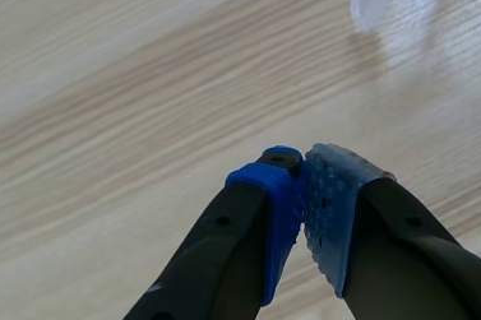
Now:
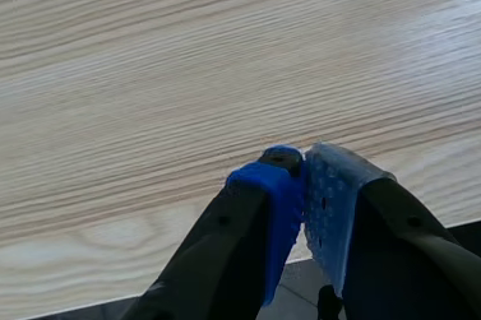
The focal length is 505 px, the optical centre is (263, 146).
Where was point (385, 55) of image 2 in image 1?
[405, 153]
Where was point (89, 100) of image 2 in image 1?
[130, 251]
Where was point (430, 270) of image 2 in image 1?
on the gripper
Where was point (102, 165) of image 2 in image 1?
hidden
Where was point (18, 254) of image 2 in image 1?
out of view
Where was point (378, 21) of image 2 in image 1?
[389, 121]
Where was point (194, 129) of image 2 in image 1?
hidden
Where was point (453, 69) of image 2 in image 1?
[473, 154]
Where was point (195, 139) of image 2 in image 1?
hidden
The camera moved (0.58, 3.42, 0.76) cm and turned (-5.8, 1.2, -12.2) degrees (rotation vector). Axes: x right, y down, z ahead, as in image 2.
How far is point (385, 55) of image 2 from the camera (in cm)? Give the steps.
In image 1: (405, 153)
Lens distortion: small
With the camera's turn undone = (405, 153) rotated by (5.8, -1.2, 12.2) degrees = (395, 131)
Parallax in y = 131 - 55 = 76 px
Pixels from centre = 131 - 146 = -15 px
Depth = (focal length * move down - pixels from centre * move ahead) / parallax = (505 * 3.42 - (-15) * 0.76) / 76 = (1727.1 - (-11.4)) / 76 = 1738.5 / 76 = 22.9 cm
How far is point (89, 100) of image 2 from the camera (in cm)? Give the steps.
In image 1: (130, 251)
Lens distortion: small
With the camera's turn undone = (130, 251) rotated by (5.8, -1.2, 12.2) degrees = (107, 168)
Parallax in y = 168 - 100 = 68 px
Pixels from centre = 168 - 146 = 22 px
Depth = (focal length * move down - pixels from centre * move ahead) / parallax = (505 * 3.42 - 22 * 0.76) / 68 = (1727.1 - 16.72) / 68 = 1710.38 / 68 = 25.2 cm
